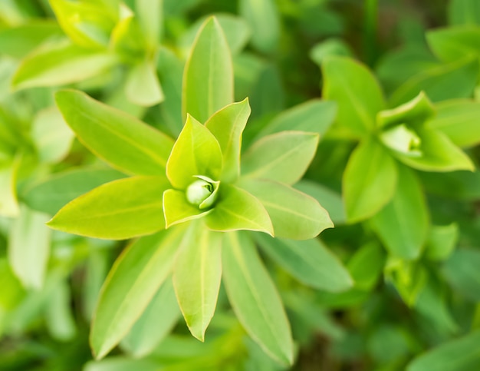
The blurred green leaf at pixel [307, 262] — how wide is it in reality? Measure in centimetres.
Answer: roughly 1.2 centimetres
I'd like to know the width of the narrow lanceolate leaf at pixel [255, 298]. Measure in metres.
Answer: roughly 0.012 metres
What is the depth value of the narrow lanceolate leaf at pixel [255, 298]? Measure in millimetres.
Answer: roughly 195 millimetres
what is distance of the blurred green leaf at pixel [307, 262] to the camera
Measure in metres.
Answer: roughly 0.209 metres
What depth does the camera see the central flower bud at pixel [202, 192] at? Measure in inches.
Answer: roughly 7.2 inches
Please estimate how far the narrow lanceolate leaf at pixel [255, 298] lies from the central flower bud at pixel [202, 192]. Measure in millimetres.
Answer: roughly 32 millimetres
